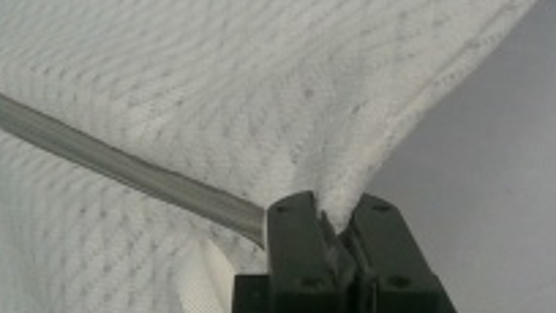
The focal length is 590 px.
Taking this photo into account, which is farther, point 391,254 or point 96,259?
point 96,259

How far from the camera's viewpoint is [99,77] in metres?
0.201

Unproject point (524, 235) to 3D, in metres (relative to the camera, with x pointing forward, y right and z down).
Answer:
(0.151, 0.064, 0.020)

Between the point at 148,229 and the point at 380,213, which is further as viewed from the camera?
the point at 148,229

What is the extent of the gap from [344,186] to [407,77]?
0.106 feet

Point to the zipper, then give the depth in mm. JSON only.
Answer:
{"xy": [113, 164], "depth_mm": 180}

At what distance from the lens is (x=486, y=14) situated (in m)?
0.132

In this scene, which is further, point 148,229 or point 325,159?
point 148,229

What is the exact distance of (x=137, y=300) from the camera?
5.95 inches

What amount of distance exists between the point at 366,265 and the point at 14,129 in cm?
17.1

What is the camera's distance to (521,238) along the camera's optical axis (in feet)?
0.495

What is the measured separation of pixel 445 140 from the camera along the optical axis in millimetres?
170

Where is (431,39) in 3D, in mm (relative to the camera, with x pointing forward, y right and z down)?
(134, 34, -26)

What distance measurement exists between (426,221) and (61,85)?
5.14 inches

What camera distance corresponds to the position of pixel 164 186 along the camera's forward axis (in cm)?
16.3

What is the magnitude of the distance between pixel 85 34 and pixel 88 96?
0.032m

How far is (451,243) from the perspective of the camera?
156 mm

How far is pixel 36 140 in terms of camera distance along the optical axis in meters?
0.206
